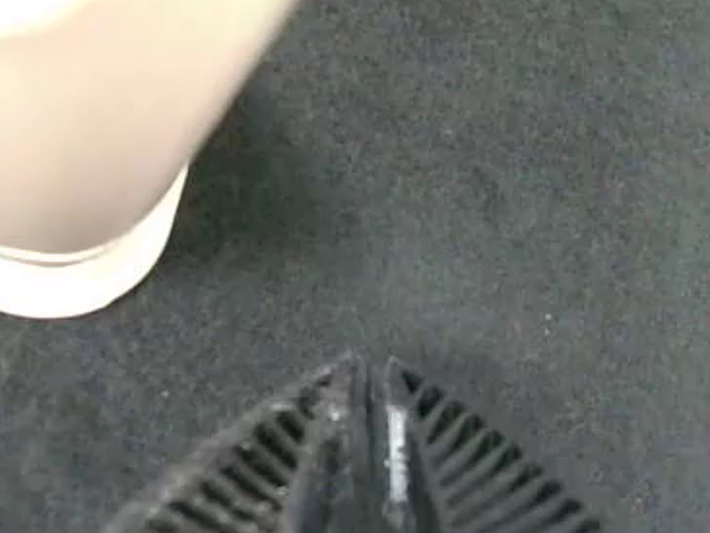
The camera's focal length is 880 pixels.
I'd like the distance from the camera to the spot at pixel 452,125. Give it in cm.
15.5 cm
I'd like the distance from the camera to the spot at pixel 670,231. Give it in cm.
16.5 cm
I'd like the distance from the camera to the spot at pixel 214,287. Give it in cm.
13.8 cm
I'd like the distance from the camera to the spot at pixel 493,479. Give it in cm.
10.1 cm
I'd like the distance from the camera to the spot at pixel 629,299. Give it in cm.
16.0 cm
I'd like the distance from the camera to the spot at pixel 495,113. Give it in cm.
15.8 cm
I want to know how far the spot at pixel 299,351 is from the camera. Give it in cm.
14.0 cm
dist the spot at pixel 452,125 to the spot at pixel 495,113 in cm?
0.9 cm
